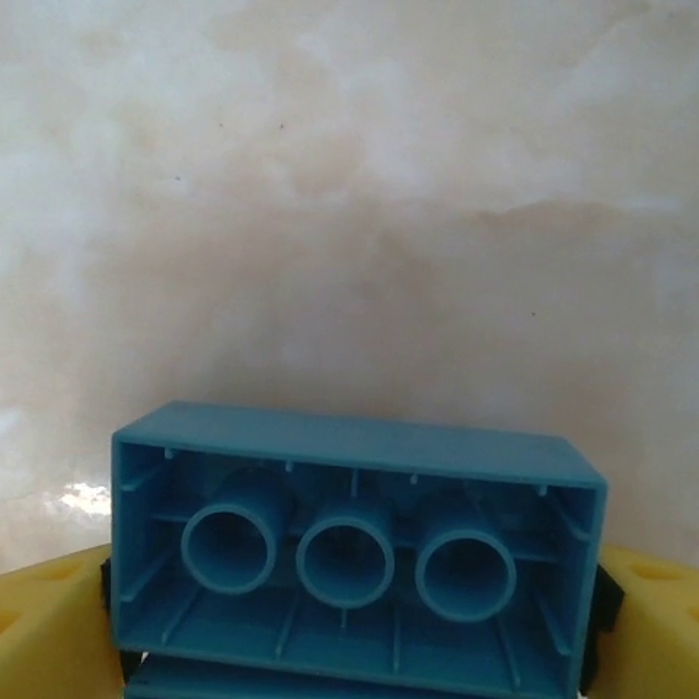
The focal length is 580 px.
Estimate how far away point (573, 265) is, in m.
0.090
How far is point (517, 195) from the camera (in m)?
0.089
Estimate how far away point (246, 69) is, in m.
0.090
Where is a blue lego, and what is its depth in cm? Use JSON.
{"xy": [391, 545], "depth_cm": 7.6}
